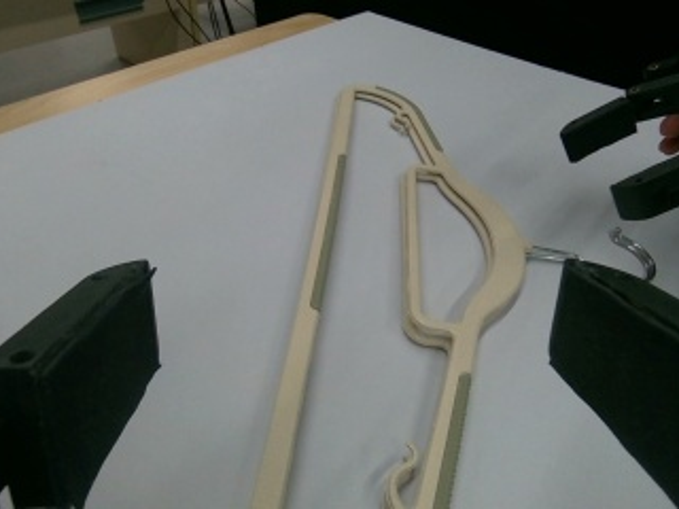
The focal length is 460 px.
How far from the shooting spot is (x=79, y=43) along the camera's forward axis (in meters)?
1.96

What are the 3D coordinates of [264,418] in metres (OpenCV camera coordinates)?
(-0.033, 0.072, 0.200)

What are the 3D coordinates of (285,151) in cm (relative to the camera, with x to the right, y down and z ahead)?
(-4.3, -8.1, 36.0)

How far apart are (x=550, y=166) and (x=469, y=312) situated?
19.0 cm

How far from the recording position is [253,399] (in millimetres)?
206

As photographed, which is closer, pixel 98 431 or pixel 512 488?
pixel 98 431

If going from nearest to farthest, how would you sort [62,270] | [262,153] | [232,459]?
[232,459] → [62,270] → [262,153]

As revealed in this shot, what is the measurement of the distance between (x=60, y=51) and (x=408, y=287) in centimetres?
223.9

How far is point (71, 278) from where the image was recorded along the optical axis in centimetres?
24.8

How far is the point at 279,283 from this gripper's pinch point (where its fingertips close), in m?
0.15

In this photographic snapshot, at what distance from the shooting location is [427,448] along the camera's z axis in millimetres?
197

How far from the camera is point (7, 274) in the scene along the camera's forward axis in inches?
9.66

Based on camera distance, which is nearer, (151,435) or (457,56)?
(151,435)

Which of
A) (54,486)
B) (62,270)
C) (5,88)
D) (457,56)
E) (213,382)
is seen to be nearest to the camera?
(54,486)

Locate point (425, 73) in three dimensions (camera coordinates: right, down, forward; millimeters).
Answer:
(89, -191, 491)

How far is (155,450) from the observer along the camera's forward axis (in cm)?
18.5

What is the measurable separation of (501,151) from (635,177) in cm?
15.9

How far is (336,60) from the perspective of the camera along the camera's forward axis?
0.50 m

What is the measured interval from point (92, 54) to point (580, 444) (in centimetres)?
226.7

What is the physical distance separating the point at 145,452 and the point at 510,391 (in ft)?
0.54

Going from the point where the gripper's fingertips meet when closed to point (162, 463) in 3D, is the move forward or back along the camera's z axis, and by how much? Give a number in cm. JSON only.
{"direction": "forward", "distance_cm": 6.8}

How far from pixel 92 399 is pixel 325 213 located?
23.5cm

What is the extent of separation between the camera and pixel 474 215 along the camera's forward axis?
316 millimetres

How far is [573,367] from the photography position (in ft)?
0.30

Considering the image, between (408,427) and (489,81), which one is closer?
(408,427)

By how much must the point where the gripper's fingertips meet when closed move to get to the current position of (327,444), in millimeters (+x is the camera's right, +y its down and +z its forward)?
(-7, 74, 82)

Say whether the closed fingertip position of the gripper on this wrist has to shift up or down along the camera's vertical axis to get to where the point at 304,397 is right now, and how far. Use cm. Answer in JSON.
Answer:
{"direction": "down", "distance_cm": 5.9}
